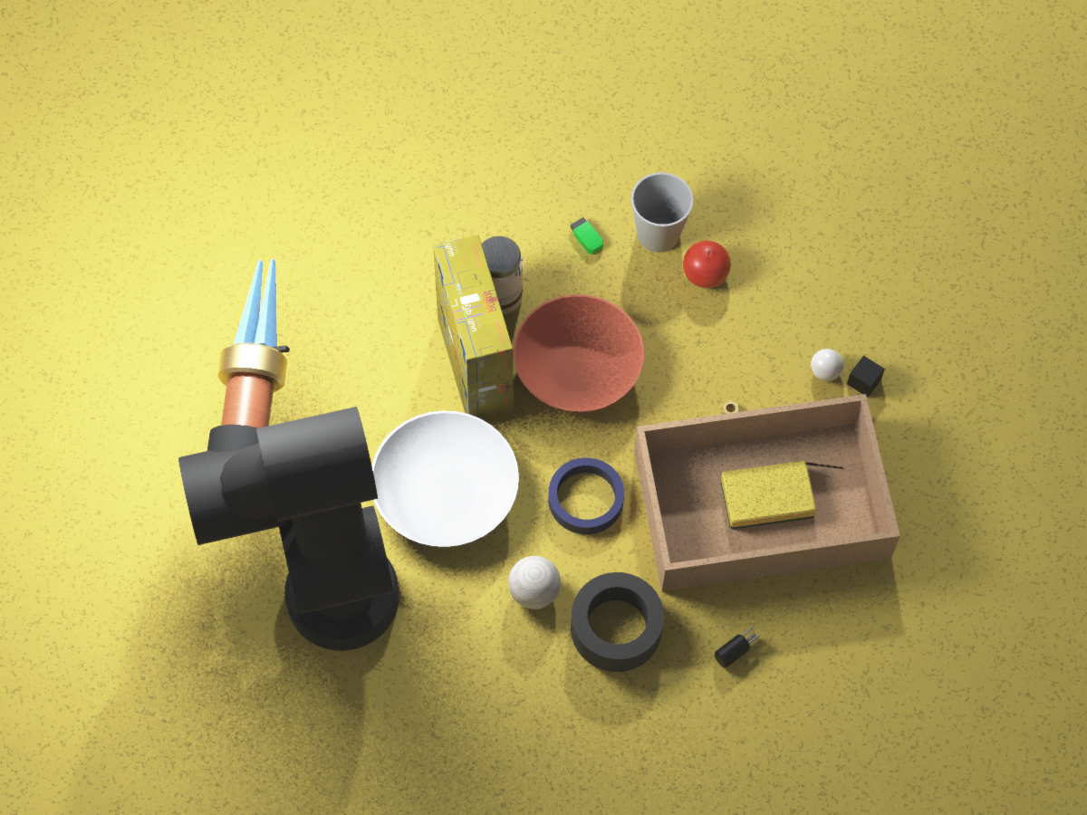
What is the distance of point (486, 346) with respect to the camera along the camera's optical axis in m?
2.96

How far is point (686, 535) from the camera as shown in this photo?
3.08m

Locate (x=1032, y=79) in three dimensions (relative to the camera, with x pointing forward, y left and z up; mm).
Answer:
(3383, -692, 465)

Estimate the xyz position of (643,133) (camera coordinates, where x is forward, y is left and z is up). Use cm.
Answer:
(333.8, -14.0, 38.3)

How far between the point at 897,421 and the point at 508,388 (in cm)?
52.1

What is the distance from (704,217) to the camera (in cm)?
328.1

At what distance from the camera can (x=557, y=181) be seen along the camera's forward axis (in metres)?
3.30

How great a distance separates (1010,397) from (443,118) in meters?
0.87

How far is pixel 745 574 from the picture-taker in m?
3.04

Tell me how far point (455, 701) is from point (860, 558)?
547 millimetres

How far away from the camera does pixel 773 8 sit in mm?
3430

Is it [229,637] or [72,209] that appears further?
[72,209]

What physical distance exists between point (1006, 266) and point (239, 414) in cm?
107.8

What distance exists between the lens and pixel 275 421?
314.2 centimetres

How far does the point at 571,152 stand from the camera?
3323 mm

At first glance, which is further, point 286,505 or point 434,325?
point 434,325

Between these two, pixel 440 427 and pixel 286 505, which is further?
pixel 440 427

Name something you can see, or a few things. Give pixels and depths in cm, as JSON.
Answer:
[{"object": "jar", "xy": [505, 271], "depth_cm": 310.7}]
